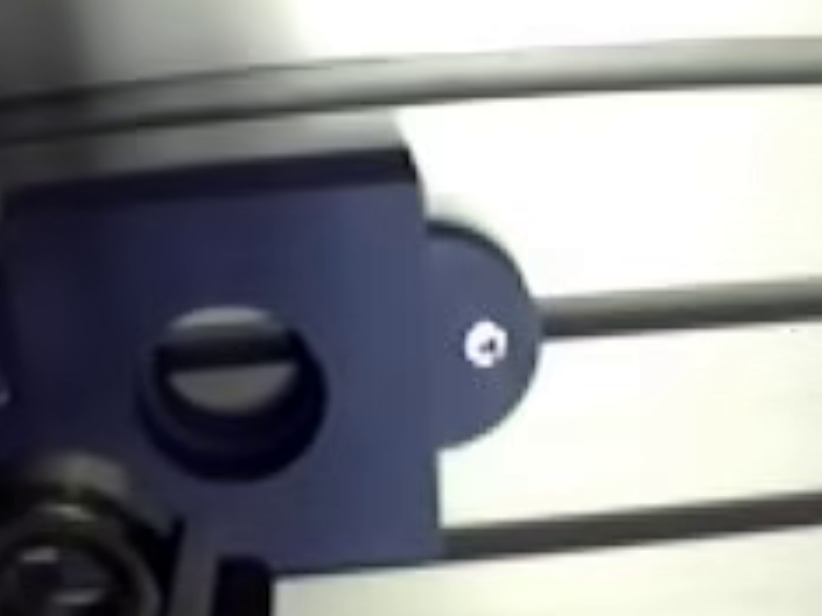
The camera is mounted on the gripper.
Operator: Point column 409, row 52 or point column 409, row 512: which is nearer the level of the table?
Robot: point column 409, row 52
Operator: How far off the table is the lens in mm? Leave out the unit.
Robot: 246
